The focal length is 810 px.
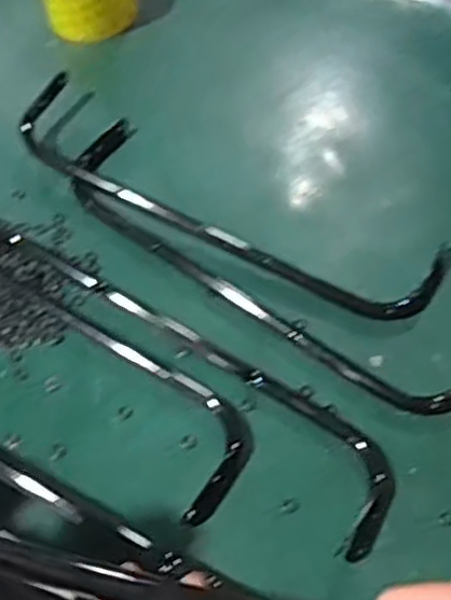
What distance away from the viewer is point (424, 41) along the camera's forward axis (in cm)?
77.0

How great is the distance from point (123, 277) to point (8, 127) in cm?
18.8

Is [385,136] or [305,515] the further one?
[385,136]

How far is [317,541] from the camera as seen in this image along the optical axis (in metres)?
0.504

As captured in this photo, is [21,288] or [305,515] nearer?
[305,515]

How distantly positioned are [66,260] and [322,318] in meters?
0.201

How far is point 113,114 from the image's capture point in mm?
730

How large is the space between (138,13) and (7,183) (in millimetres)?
223

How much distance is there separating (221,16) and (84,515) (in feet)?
1.615

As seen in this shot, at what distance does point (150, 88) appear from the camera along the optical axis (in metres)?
0.748

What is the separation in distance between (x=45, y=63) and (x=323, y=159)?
262 millimetres

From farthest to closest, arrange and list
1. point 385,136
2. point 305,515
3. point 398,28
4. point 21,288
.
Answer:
point 398,28, point 385,136, point 21,288, point 305,515

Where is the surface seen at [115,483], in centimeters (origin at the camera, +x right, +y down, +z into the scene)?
(-7.3, 12.2, 52.5)

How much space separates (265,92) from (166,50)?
0.330ft

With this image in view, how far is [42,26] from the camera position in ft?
2.485

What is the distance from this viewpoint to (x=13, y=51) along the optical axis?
0.741 m

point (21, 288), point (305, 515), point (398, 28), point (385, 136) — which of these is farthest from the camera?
point (398, 28)

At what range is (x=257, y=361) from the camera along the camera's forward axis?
568 millimetres

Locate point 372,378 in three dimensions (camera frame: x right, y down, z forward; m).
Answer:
(0.102, 0.056, 0.569)

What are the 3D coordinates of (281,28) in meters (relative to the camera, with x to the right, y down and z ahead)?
(0.050, -0.252, 0.777)

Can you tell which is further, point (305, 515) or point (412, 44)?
point (412, 44)

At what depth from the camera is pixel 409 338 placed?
0.589 metres

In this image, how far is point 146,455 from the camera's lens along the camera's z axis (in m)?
0.536
